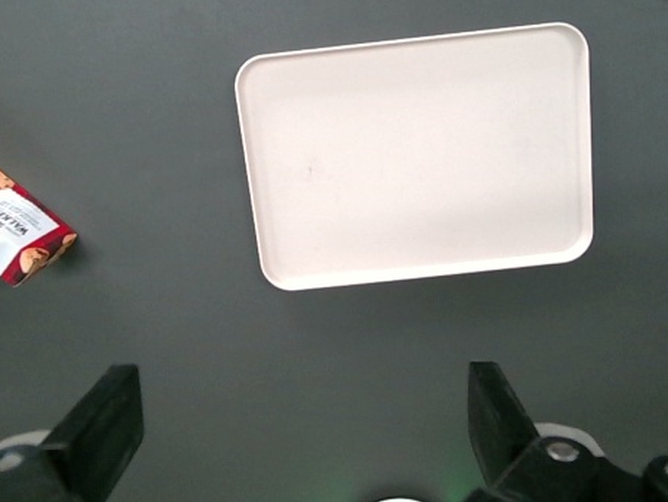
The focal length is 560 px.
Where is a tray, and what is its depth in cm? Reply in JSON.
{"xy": [429, 155], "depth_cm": 58.9}
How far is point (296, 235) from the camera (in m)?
0.604
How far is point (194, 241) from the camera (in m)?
0.605
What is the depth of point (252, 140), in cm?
58.3
